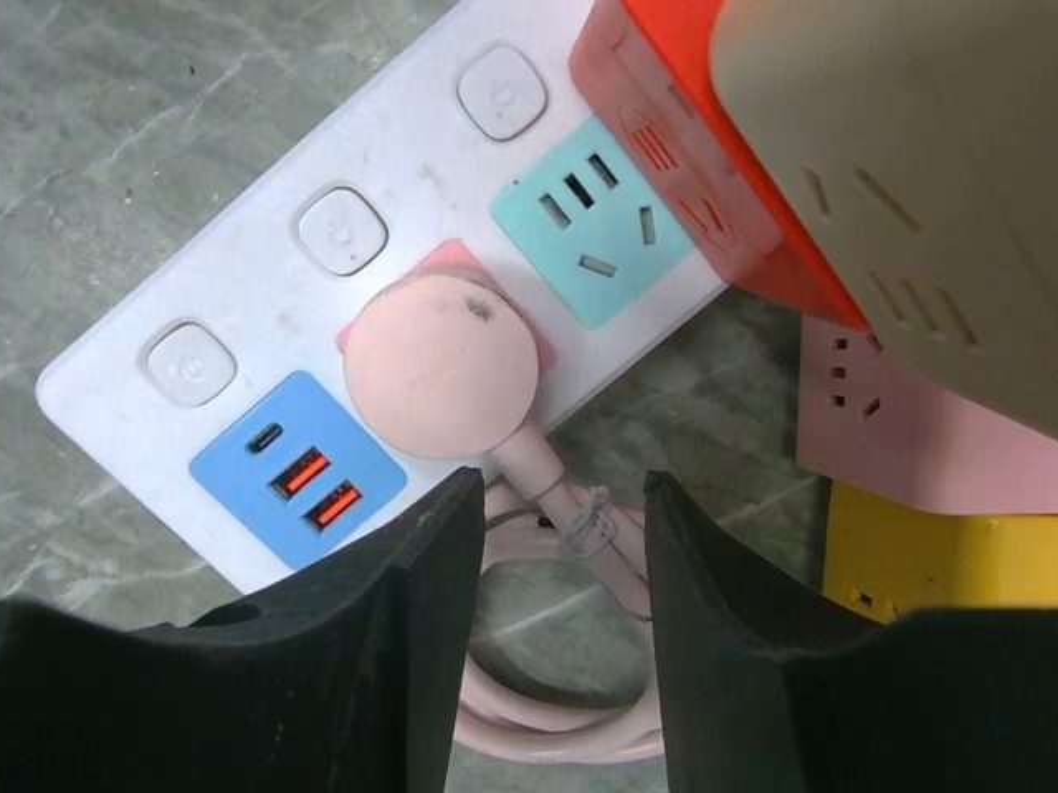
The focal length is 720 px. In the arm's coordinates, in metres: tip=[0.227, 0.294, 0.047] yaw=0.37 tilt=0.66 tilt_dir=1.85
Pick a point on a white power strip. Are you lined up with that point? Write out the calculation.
White power strip: pixel (392, 177)
Going straight down, the gripper lands at: (560, 483)
Gap right in the picture: about -0.033 m
Gap up in the picture: about 0.062 m
Picture right, in the arm's axes = (cos(yaw), sin(yaw)) = (cos(0.37), sin(0.37)) = (0.932, 0.362)
Picture up, in the arm's axes = (-sin(yaw), cos(yaw)) = (-0.362, 0.932)
Move = gap right * picture right + gap up * picture up = -0.033 * (0.932, 0.362) + 0.062 * (-0.362, 0.932) = (-0.053, 0.046) m
Goal = tip + move = (0.227, 0.294) + (-0.053, 0.046) = (0.174, 0.340) m
Distance to move = sqrt((-0.053)^2 + 0.046^2) = 0.070 m
Lined up (within 0.02 m)? 0.070 >= 0.02, so no
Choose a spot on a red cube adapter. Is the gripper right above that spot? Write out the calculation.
Red cube adapter: pixel (665, 83)
Going straight down, the gripper lands at: (560, 483)
Gap right in the picture: about 0.013 m
Gap up in the picture: about 0.070 m
Picture right, in the arm's axes = (cos(yaw), sin(yaw)) = (cos(0.37), sin(0.37)) = (0.932, 0.362)
Picture up, in the arm's axes = (-sin(yaw), cos(yaw)) = (-0.362, 0.932)
Move = gap right * picture right + gap up * picture up = 0.013 * (0.932, 0.362) + 0.070 * (-0.362, 0.932) = (-0.013, 0.070) m
Goal = tip + move = (0.227, 0.294) + (-0.013, 0.070) = (0.214, 0.364) m
Distance to move = sqrt((-0.013)^2 + 0.070^2) = 0.071 m
Lined up (within 0.02 m)? 0.071 >= 0.02, so no
